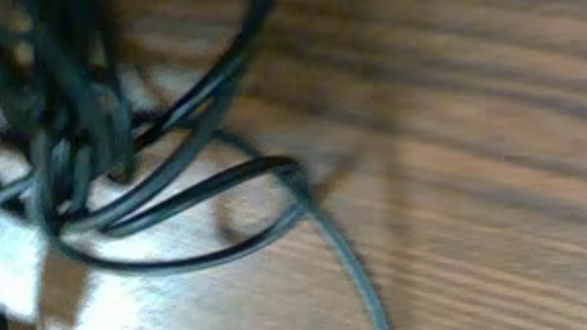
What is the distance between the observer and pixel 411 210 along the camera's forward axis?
0.480ft

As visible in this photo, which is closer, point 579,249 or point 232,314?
point 579,249

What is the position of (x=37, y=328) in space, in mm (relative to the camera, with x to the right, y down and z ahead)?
(-84, 54, 211)

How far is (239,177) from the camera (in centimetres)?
16.0

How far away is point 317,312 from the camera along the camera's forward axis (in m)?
0.163

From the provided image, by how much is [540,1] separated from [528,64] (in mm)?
12

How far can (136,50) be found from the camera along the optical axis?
168 mm

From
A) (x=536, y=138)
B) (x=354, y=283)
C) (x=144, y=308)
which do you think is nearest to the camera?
(x=536, y=138)

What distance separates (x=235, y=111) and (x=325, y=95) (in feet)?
0.078

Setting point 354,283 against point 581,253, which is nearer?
point 581,253

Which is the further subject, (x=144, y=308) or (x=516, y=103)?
(x=144, y=308)

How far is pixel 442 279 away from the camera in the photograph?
14.7cm

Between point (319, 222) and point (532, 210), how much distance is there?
46 mm

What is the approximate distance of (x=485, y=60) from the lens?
0.437 ft

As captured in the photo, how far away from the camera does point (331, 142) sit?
15.1 centimetres

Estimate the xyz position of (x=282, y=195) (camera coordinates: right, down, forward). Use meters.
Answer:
(-0.003, 0.007, 0.159)

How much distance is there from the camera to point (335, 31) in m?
0.145

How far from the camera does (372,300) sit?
0.507ft

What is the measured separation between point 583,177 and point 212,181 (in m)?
0.082

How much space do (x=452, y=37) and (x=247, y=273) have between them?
0.249ft

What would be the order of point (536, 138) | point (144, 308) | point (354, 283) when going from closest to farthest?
point (536, 138)
point (354, 283)
point (144, 308)

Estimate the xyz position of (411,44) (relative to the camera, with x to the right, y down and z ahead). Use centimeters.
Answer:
(2.4, -2.4, 13.9)

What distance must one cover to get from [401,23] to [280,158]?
0.133ft
